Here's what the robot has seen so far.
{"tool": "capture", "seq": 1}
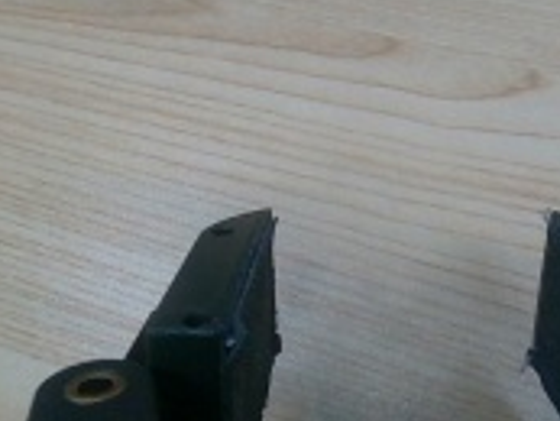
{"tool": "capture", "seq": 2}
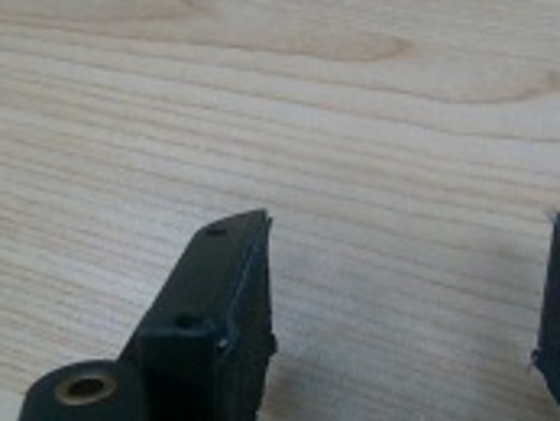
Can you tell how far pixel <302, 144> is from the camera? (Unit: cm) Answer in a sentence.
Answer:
Seen from the camera, pixel <302, 144> lies at a depth of 13.9 cm.
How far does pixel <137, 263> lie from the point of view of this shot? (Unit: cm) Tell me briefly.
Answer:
The photo places pixel <137, 263> at a depth of 12.7 cm.
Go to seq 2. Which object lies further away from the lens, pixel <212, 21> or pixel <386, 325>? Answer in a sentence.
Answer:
Measured from the camera, the farther of pixel <212, 21> and pixel <386, 325> is pixel <212, 21>.
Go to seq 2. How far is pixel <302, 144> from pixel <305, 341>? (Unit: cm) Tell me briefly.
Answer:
The straight-line distance between pixel <302, 144> and pixel <305, 341> is 4.2 cm.
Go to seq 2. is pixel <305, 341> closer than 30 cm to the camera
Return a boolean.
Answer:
true
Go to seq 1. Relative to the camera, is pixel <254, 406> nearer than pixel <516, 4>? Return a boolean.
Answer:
true
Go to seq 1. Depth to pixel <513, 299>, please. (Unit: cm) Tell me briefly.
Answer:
In camera coordinates, pixel <513, 299> has a depth of 12.4 cm.
